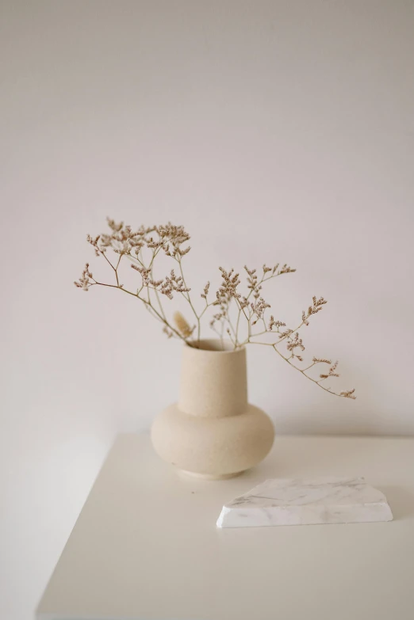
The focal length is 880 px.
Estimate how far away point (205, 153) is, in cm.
122.0
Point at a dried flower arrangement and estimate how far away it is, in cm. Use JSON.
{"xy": [220, 303], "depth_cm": 106.9}
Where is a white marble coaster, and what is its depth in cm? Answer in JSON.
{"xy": [306, 503], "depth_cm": 100.1}
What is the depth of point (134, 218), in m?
1.232
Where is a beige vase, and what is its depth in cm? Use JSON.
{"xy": [213, 416], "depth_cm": 107.9}
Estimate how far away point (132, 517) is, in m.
1.003
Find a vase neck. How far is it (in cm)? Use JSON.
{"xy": [212, 382], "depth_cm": 107.9}
